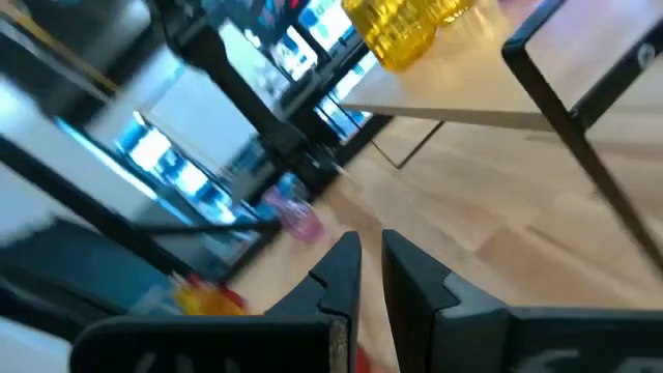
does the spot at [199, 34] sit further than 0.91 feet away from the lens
yes
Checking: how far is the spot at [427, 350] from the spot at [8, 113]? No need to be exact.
approx. 14 feet
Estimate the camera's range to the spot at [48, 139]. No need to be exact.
approx. 10 feet
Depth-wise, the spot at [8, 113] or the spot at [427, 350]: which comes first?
the spot at [427, 350]
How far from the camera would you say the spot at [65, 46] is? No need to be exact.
approx. 10 feet
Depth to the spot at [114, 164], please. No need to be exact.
approx. 11 feet
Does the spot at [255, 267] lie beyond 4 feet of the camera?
no
